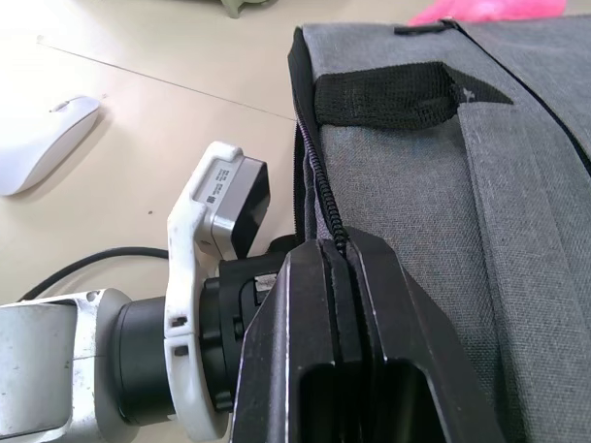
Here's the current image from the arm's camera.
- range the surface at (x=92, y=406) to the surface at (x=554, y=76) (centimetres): 20.6
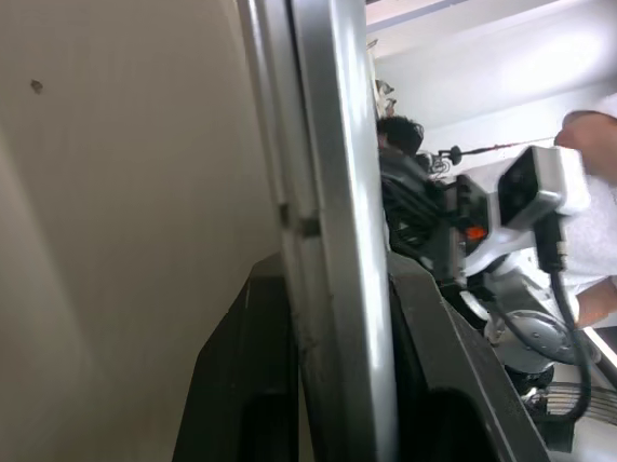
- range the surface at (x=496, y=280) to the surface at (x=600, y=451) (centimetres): 16.5
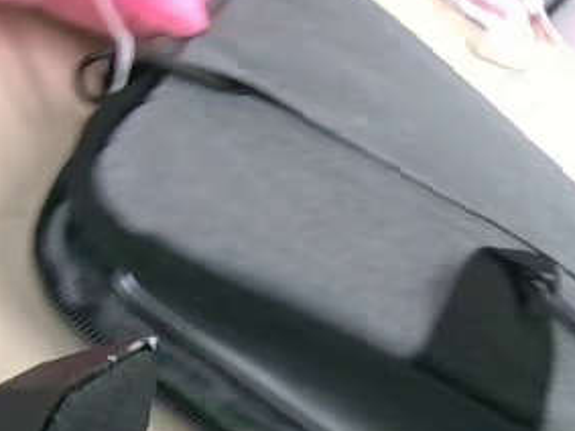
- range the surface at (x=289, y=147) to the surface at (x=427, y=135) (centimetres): 7.3
